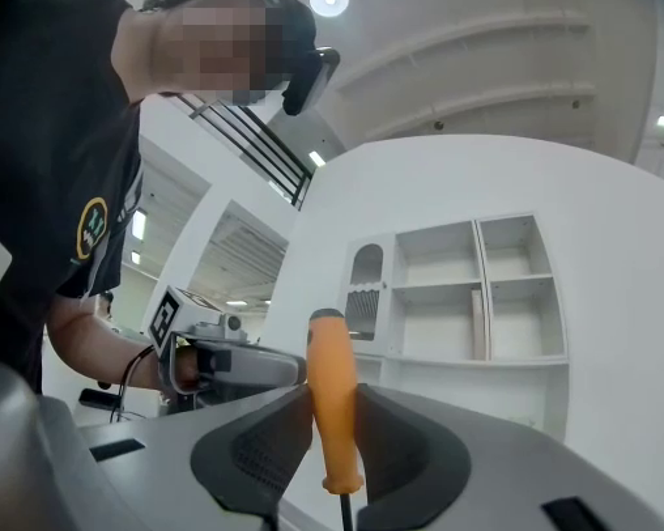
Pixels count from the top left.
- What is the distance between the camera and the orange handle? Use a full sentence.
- The distance between the lens and the orange handle is 0.10 metres.
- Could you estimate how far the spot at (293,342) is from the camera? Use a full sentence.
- Along the camera's viewing axis, the spot at (293,342) is 1.43 metres out.
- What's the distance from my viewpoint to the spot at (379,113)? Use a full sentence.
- Seen from the camera, the spot at (379,113) lies at a depth of 4.07 metres.
